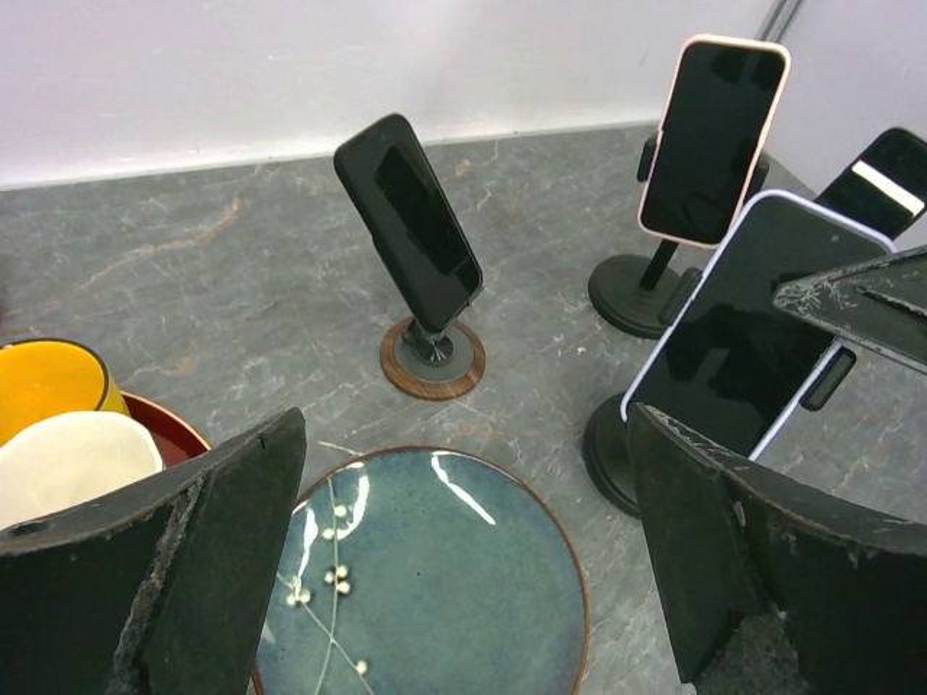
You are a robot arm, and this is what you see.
Quick check: fingertips to the glossy teal plate at <429, 578>, along the approach axis, how far?
0.044 m.
Quick check: fingertips to the black phone at <384, 170>, along the approach axis, how far?
0.262 m.
Quick check: fingertips to the stand at <432, 368>, along the approach axis, how far?
0.219 m.
Do we move right or left to line up with the glossy teal plate at <429, 578>?
Left.
Looking at the image, is the black phone at <384, 170> situated on the gripper's left or right?
Left.
